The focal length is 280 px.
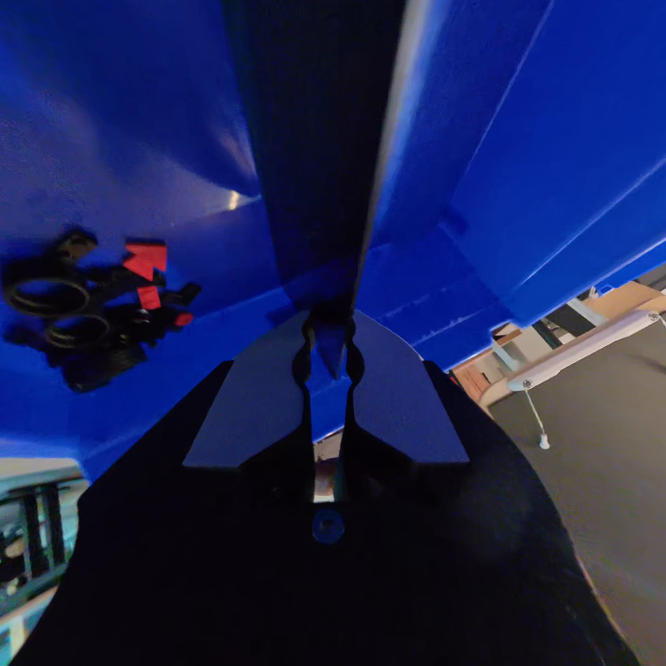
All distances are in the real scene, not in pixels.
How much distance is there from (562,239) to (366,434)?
0.511 feet

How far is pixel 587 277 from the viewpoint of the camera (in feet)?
0.483

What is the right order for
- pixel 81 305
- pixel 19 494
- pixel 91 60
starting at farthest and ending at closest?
pixel 19 494 > pixel 81 305 > pixel 91 60

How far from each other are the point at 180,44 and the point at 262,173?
40mm

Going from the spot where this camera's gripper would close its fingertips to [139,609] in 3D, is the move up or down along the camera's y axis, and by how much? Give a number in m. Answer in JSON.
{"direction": "down", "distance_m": 0.049}

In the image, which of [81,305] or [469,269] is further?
[469,269]

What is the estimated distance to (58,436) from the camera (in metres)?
0.155

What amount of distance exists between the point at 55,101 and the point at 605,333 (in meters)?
0.543

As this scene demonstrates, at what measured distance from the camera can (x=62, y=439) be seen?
157 millimetres

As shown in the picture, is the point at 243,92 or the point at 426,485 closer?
the point at 426,485

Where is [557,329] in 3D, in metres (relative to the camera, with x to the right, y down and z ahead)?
(1.708, -0.025, 2.122)

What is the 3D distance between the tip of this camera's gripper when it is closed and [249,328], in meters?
0.069

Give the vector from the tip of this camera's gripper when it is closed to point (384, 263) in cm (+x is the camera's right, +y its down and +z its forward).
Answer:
(3.9, -4.1, 5.9)

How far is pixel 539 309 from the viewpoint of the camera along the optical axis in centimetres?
17.6

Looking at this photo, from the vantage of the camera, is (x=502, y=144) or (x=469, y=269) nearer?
(x=502, y=144)

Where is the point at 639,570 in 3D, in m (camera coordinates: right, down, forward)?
(0.402, 0.312, 0.366)

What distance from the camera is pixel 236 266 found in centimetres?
16.0

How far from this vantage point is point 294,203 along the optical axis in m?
0.098

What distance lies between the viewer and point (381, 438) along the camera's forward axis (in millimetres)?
69

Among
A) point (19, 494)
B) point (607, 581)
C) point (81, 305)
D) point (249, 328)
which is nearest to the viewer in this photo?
point (81, 305)

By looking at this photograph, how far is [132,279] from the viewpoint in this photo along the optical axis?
0.429 feet

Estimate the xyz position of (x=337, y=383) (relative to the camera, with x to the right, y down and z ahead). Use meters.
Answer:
(0.003, 0.031, 0.173)

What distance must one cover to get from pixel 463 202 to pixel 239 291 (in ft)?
0.527

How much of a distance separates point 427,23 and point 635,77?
0.260 ft

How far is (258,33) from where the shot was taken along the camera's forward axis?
2.60 inches

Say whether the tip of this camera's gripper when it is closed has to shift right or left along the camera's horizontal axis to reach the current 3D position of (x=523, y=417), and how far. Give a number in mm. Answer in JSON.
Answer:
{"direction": "right", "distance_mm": 267}

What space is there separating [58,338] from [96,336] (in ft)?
0.047
